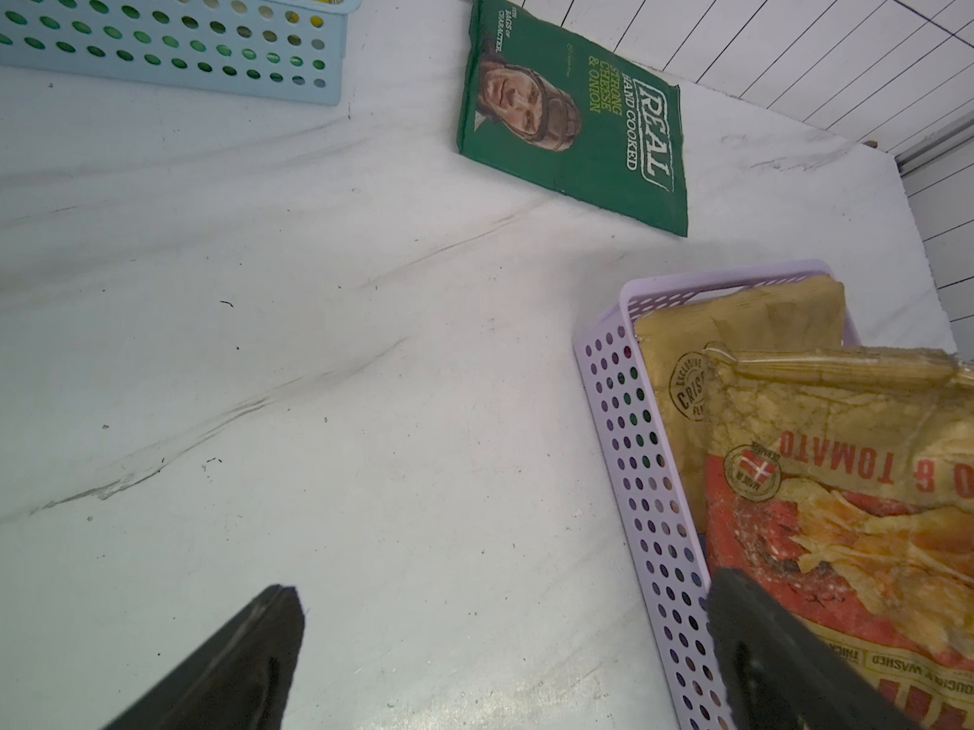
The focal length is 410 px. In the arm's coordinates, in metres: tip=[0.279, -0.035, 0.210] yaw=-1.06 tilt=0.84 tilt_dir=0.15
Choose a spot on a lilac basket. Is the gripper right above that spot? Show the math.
Lilac basket: pixel (629, 454)
Spot straight below the gripper: (368, 535)
Gap right in the image ≈ 0.181 m
Gap up in the image ≈ 0.050 m
Image right, in the arm's axes = (cos(yaw), sin(yaw)) = (cos(-1.06), sin(-1.06)) = (0.489, -0.872)
Image up, in the arm's axes = (-sin(yaw), cos(yaw)) = (0.872, 0.489)
Move = gap right * image right + gap up * image up = 0.181 * (0.489, -0.872) + 0.050 * (0.872, 0.489) = (0.132, -0.133) m
Target = tip + move = (0.279, -0.035) + (0.132, -0.133) = (0.411, -0.168) m
Distance to move = sqrt(0.132^2 + (-0.133)^2) = 0.187 m
Lined up (within 0.02 m)? 0.187 >= 0.02, so no
